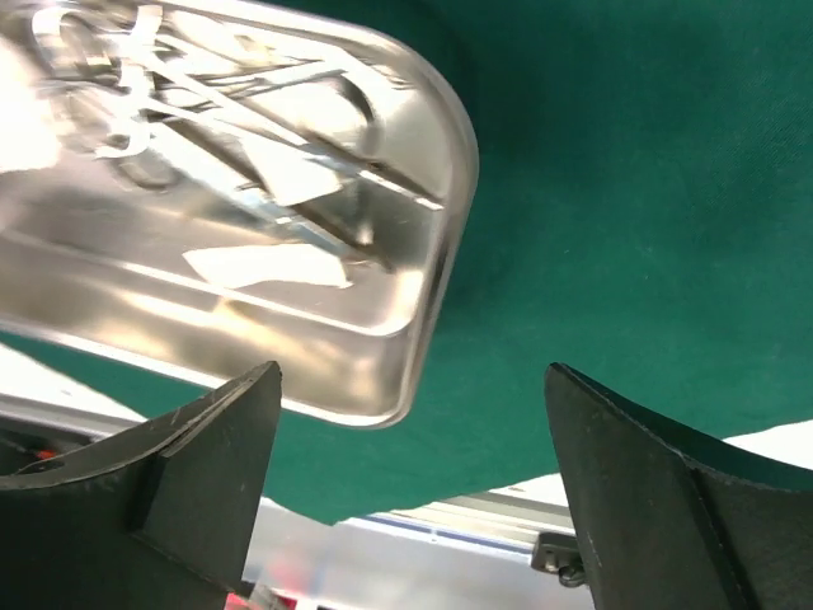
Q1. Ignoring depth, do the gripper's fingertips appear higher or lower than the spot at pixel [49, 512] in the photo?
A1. higher

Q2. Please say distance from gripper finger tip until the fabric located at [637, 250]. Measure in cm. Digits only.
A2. 8.8

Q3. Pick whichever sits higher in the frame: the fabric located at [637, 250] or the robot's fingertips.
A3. the fabric located at [637, 250]

